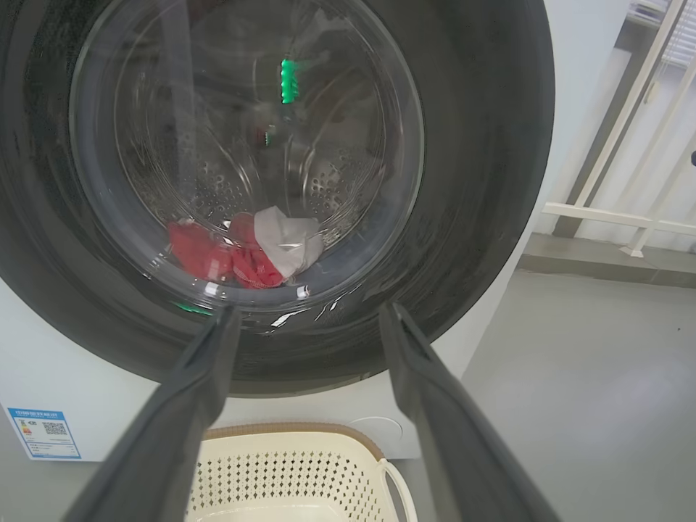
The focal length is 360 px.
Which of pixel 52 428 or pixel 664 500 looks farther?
pixel 664 500

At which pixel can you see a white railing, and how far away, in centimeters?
[626, 218], 152.1 centimeters

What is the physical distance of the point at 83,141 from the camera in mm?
275

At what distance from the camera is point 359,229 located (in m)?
0.397

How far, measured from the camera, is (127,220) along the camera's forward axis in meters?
0.328

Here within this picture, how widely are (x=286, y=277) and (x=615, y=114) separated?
1491 millimetres

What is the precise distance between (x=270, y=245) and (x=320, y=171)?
11.5 centimetres

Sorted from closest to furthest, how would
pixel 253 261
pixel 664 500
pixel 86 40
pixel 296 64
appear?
pixel 86 40 < pixel 296 64 < pixel 253 261 < pixel 664 500

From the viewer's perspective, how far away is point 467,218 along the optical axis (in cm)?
31.8

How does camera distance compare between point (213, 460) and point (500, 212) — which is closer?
point (500, 212)

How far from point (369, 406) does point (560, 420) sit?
0.486 metres

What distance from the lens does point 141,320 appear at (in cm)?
33.1

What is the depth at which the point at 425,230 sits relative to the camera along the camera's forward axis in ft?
1.073

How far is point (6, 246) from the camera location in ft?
0.851

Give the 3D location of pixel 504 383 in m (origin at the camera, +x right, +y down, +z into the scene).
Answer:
(0.343, 0.268, 0.802)

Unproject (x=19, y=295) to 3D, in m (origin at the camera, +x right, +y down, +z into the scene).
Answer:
(-0.290, 0.031, 0.283)

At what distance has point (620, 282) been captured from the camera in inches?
53.98

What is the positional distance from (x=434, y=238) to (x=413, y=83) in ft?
0.435
